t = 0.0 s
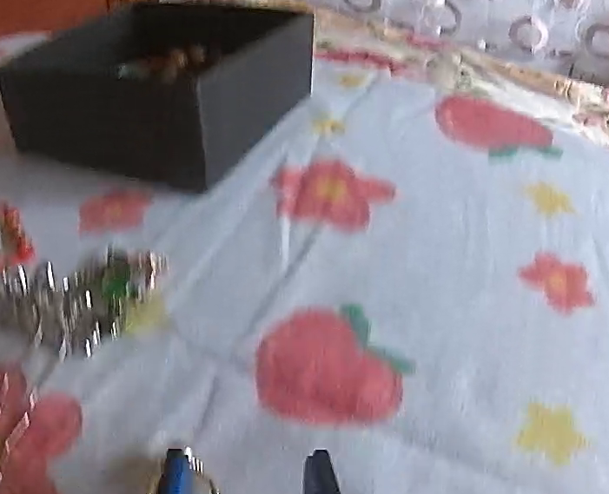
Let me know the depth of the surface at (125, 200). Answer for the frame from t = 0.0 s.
9.4 inches
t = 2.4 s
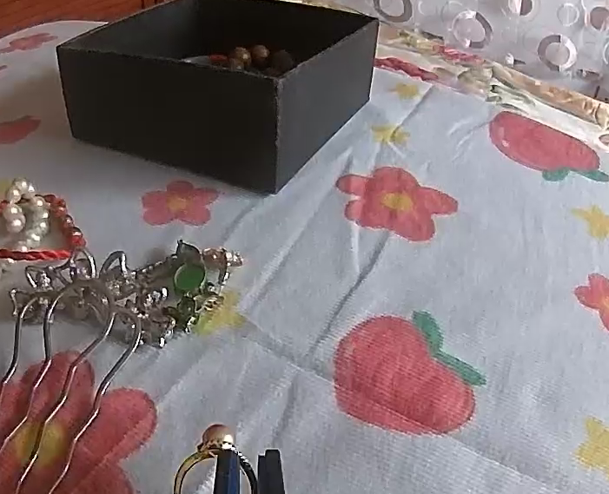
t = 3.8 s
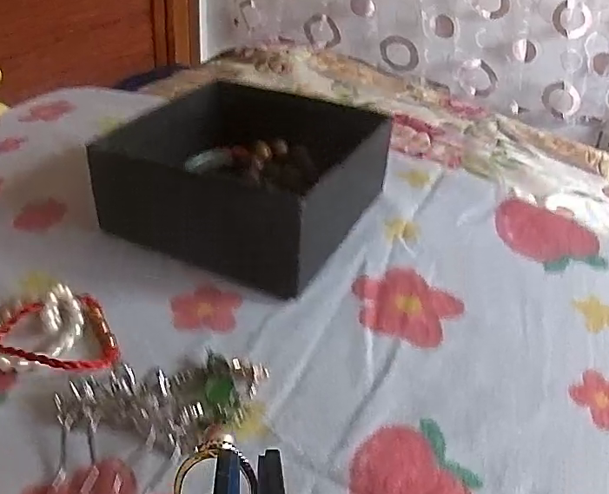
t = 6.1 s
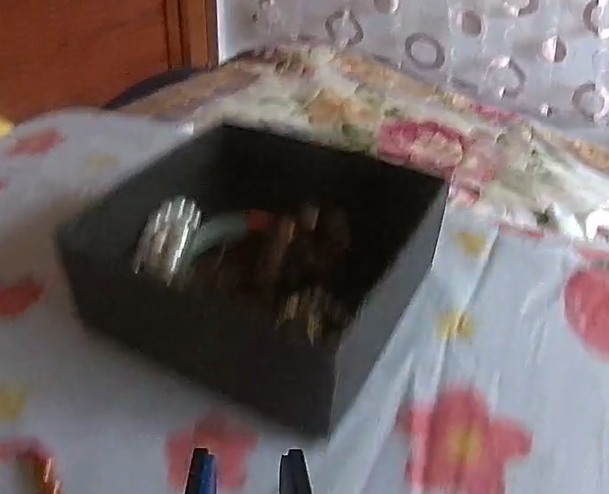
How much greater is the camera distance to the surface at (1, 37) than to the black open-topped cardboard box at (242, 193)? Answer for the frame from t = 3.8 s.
25.8 inches
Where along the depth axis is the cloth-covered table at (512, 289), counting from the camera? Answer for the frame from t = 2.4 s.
8.3 inches
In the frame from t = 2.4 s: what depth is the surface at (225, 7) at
12.8 inches
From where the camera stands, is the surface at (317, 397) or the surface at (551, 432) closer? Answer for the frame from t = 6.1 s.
the surface at (317, 397)
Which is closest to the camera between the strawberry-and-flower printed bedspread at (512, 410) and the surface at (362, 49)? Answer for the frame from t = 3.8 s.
the strawberry-and-flower printed bedspread at (512, 410)
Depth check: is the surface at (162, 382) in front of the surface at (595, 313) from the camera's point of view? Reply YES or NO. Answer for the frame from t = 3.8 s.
YES
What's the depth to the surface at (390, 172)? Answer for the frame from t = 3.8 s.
15.0 inches
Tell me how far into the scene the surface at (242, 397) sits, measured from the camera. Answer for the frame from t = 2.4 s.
6.3 inches
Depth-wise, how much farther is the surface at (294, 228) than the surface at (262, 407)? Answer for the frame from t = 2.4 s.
2.7 inches
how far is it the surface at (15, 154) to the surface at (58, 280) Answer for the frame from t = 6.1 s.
7.7 inches
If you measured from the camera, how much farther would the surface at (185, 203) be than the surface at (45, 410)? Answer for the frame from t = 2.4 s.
3.5 inches
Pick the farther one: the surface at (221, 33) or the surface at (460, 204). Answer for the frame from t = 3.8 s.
the surface at (221, 33)
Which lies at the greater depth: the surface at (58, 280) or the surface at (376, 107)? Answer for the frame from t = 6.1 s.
the surface at (376, 107)
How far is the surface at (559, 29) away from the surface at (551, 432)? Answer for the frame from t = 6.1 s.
74.6 inches
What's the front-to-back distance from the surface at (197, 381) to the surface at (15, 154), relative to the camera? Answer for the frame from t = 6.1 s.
7.5 inches
